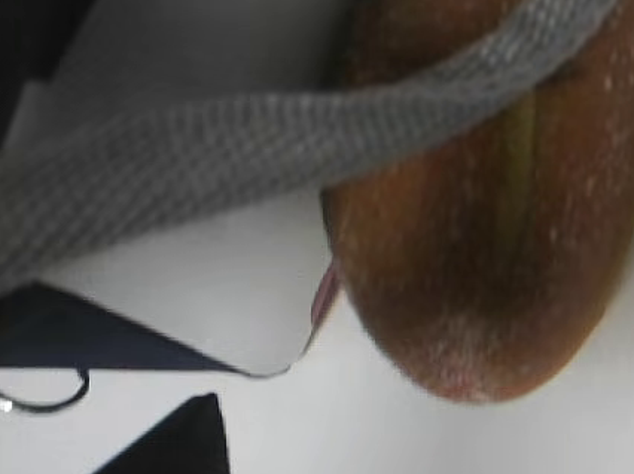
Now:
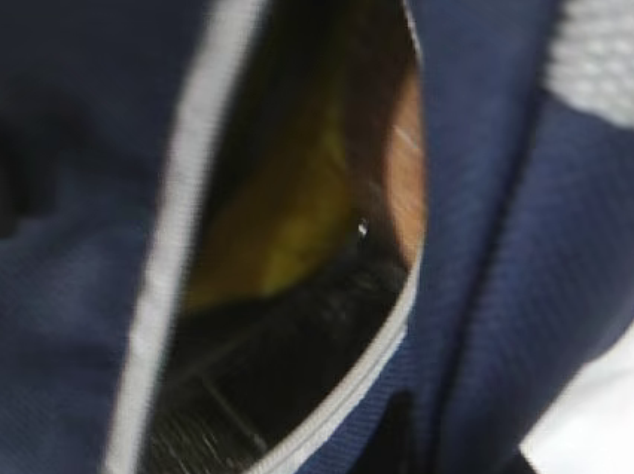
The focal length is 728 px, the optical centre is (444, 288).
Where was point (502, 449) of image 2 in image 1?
on the gripper
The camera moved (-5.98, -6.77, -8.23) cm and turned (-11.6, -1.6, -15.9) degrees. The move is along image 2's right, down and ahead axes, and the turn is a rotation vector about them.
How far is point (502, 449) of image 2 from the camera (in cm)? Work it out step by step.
Same point in image 1: it moves with the camera, so can't triangulate
Depth by eye ~ 9.5 cm
